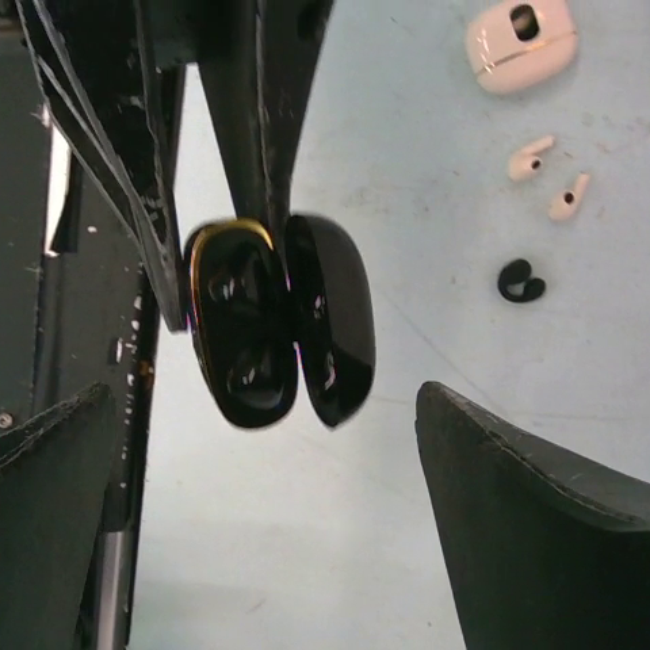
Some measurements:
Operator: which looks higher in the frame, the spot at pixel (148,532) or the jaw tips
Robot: The jaw tips.
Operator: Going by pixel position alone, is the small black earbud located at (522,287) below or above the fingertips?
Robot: Above.
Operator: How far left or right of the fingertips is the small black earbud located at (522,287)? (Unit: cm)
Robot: 14.7 centimetres to the right.
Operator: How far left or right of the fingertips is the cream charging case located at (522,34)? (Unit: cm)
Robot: 13.2 centimetres to the right.
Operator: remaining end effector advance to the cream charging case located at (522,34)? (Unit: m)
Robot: Roughly 0.223 metres.
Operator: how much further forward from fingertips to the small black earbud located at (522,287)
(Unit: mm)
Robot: Roughly 146 millimetres.
